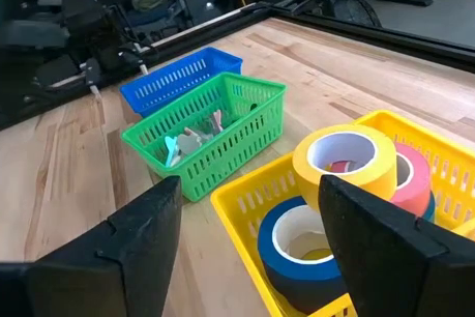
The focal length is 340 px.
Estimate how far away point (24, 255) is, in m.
0.33
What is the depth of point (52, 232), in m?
0.35
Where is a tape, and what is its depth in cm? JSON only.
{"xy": [303, 275], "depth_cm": 17.4}
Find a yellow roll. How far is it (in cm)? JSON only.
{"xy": [356, 144], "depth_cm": 21.8}
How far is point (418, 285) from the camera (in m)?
0.06
